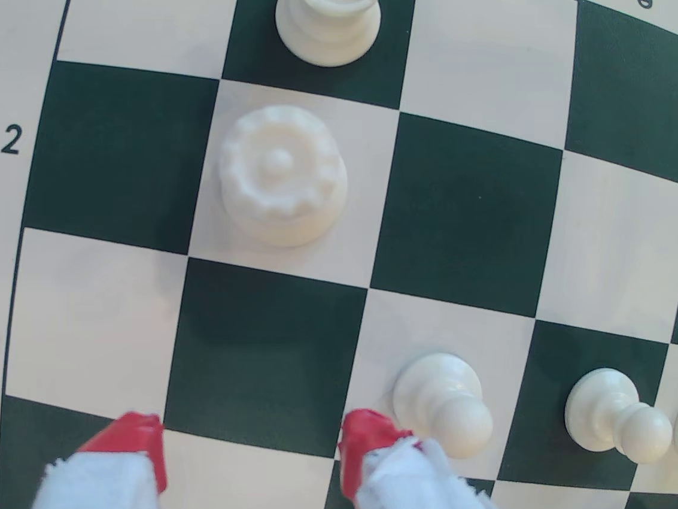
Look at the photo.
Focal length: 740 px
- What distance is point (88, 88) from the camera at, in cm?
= 14.5
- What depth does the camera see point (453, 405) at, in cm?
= 13.7
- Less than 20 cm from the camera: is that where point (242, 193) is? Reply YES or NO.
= YES
